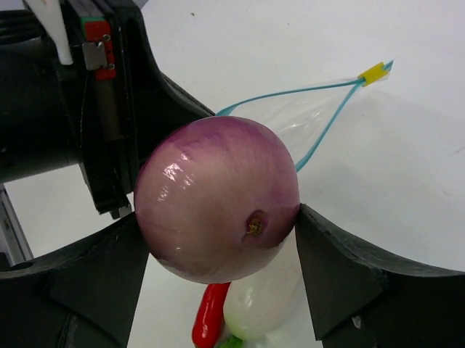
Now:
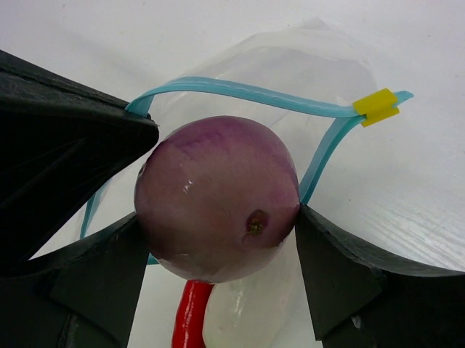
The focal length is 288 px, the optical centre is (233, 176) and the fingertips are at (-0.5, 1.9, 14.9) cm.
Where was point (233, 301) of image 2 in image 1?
[244, 295]
